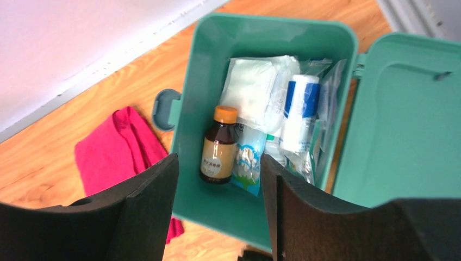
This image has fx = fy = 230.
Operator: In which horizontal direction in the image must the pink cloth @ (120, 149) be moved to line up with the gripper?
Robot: right
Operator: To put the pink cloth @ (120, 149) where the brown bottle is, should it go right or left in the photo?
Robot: right
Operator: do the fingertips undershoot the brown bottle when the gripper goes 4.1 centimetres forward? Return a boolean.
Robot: true
